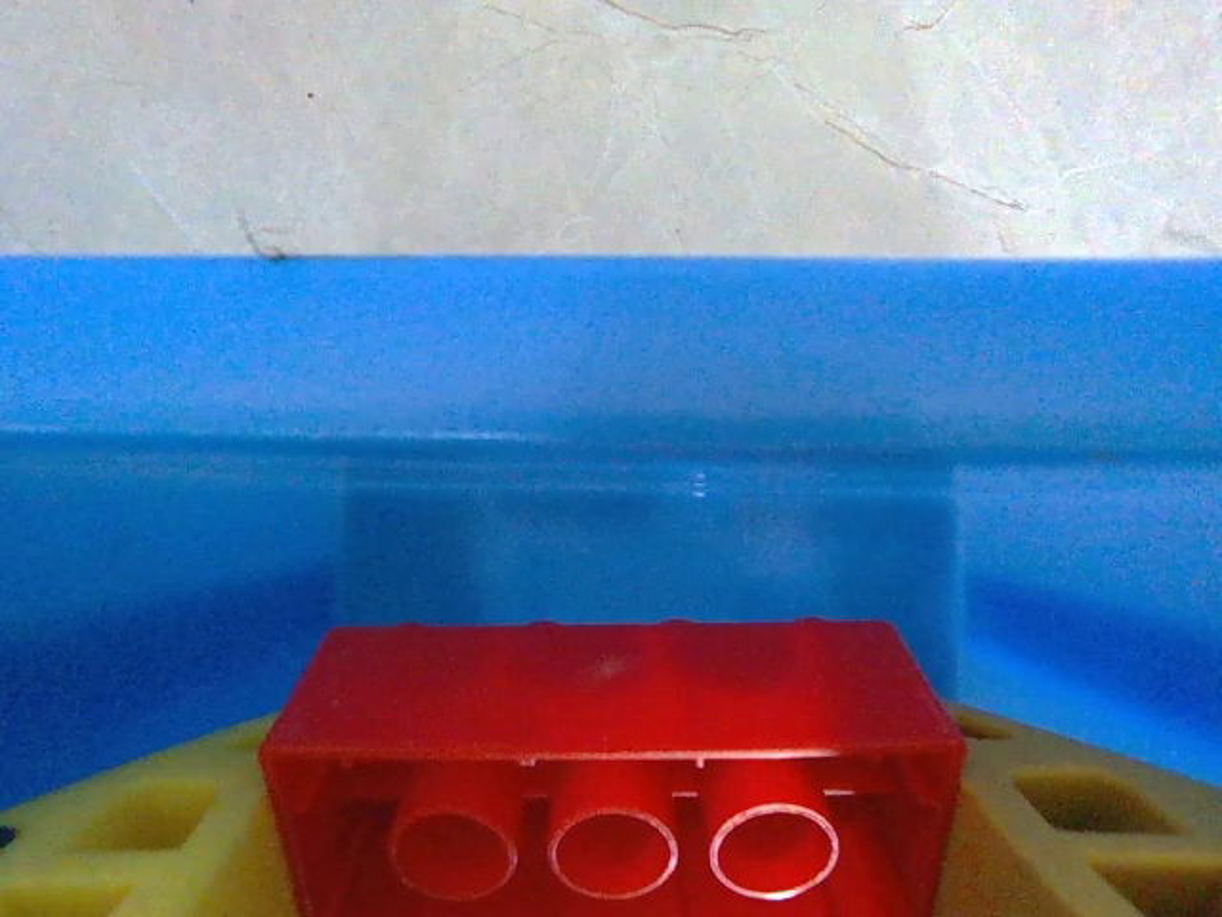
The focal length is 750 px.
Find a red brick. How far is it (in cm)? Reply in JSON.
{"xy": [611, 698], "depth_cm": 7.6}
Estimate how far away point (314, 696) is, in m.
0.08
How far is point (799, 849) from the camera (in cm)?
7.7
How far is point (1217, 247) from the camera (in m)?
0.15
